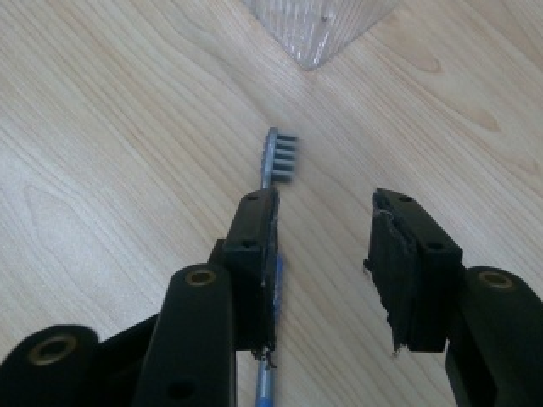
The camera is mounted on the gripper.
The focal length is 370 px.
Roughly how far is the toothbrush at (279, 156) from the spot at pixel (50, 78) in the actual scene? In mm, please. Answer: 133 mm
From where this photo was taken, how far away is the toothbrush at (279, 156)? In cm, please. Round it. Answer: 20 cm
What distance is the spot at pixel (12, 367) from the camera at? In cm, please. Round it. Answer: 6 cm
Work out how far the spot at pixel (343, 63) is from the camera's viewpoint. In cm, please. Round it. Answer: 22 cm
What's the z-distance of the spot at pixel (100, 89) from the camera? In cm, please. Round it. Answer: 21 cm
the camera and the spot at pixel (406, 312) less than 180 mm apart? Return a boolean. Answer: true
